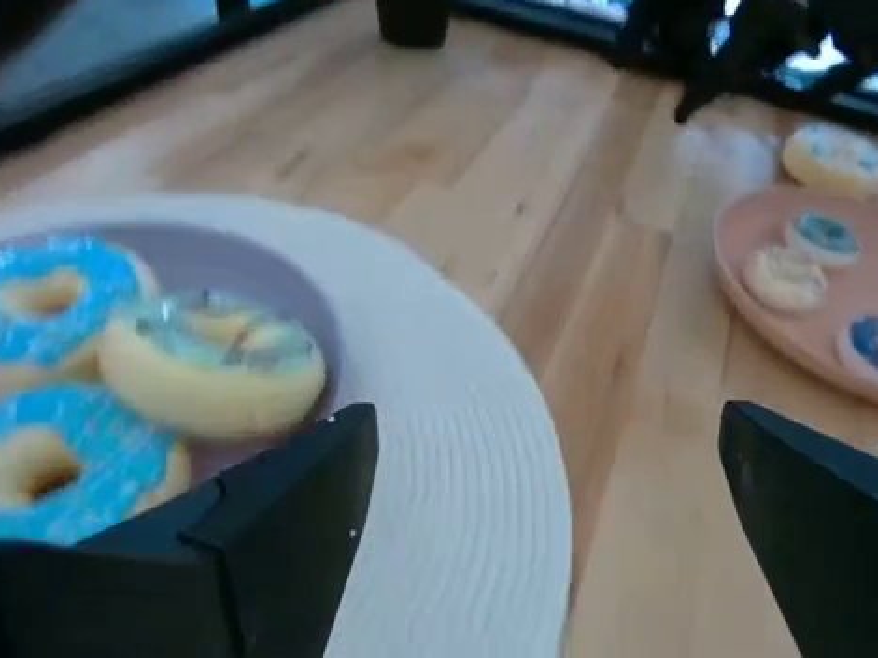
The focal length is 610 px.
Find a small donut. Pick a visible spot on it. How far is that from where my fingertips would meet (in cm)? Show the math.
Where the fingertips would meet: pixel (555, 433), depth ≈ 11.0 cm
Small donut: pixel (215, 365), depth ≈ 21.0 cm
Forward = object depth − fingertip depth = 21.0 − 11.0 = 10.0 cm
Right of the fingertips ≈ -10.9 cm
Down from the fingertips ≈ -0.6 cm
Straight-line distance = √(forward² + right² + down²) = √(10.0² + (-10.9)² + (-0.6)²) = 14.8 cm
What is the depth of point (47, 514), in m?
0.18
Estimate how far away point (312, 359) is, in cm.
23.3
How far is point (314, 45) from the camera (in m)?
0.54
